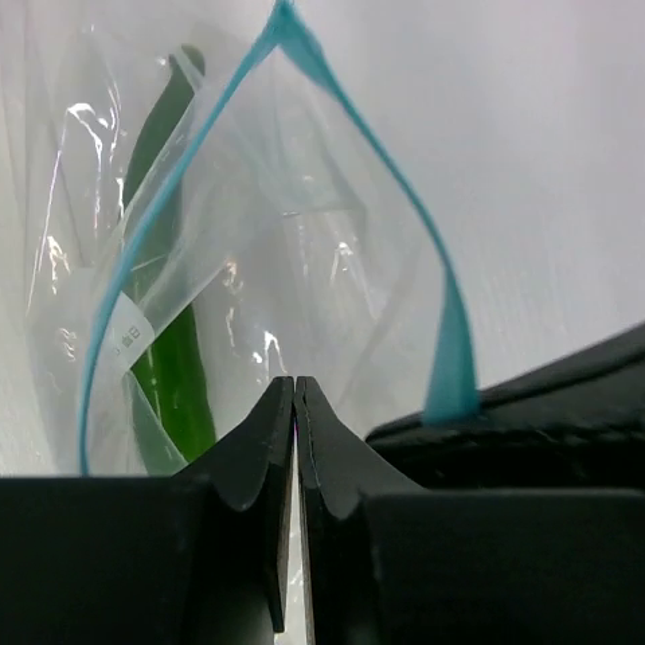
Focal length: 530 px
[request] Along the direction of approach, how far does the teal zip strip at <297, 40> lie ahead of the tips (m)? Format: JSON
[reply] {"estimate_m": 0.177}
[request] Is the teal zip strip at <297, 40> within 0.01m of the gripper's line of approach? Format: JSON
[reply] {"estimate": false}
